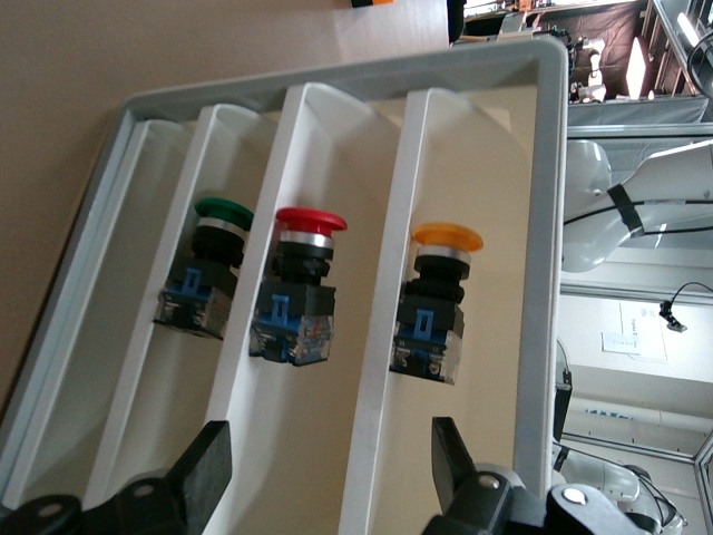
Distance of the spot at pixel (657, 187) relative to the green button at (210, 273), in cm? Leave out the unit. Answer none if you can't see it.

66.4

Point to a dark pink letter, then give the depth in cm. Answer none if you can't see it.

none

distance from camera to the spot at pixel (138, 472), in cm? Leave out the unit.

22.5

What distance is the orange button at (433, 302) from the camera at, in cm? Leave out the unit. Answer none if you can't see it.

20.8

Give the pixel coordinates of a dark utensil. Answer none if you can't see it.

none

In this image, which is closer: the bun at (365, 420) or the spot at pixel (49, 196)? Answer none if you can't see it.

none

From this vantage point, how far off is the spot at pixel (72, 397), in cm? Leave out the unit.

25.7

Which is farther from the spot the photo was taken from, the red button at (299, 292) or the spot at pixel (232, 268)? Answer none if you can't see it.

spot at pixel (232, 268)

